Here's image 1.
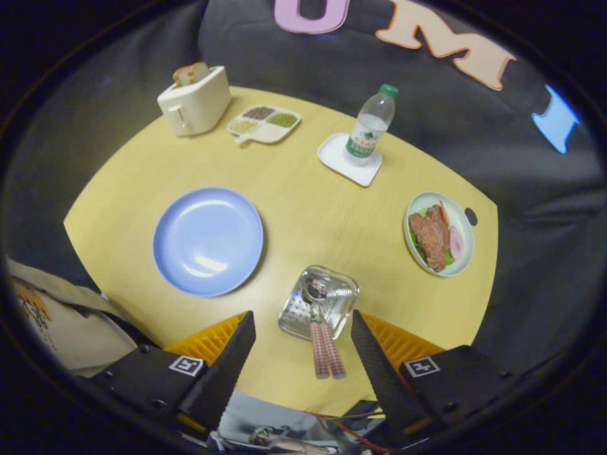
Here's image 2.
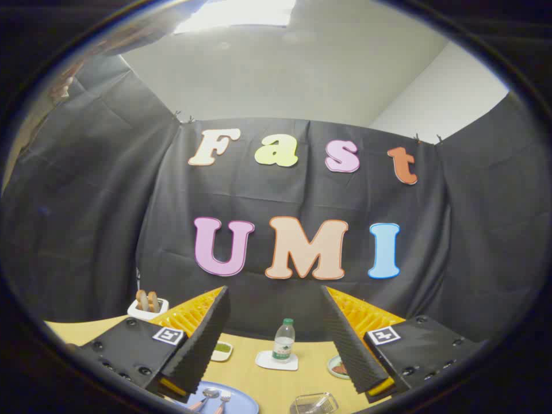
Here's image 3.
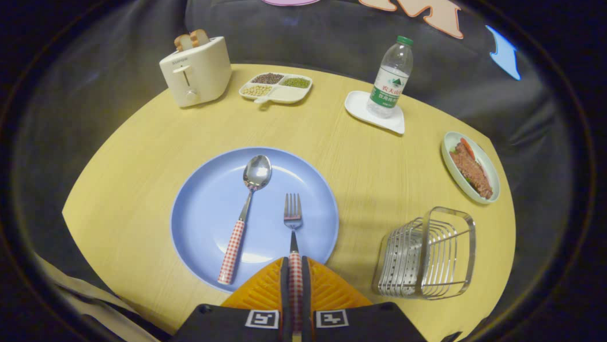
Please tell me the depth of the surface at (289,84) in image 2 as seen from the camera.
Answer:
It's about 191.8 centimetres away.
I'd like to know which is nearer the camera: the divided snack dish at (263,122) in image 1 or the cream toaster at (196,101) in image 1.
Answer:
Closer: the cream toaster
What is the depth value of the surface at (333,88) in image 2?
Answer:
Close to 191.2 centimetres.
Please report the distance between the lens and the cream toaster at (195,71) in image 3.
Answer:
It's roughly 29.6 centimetres from the lens.
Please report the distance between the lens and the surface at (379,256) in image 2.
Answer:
Its depth is about 74.6 centimetres.
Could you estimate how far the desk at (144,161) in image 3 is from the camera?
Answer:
Around 27.9 centimetres.
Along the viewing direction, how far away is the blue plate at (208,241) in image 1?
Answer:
Looks like 34.2 centimetres.
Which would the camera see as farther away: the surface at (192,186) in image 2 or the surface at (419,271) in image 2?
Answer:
My answer is the surface at (192,186) in image 2.
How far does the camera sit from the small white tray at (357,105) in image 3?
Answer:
It's roughly 40.0 centimetres from the lens.
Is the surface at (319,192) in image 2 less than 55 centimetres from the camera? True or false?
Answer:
False
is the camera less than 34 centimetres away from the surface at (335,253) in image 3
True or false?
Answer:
True
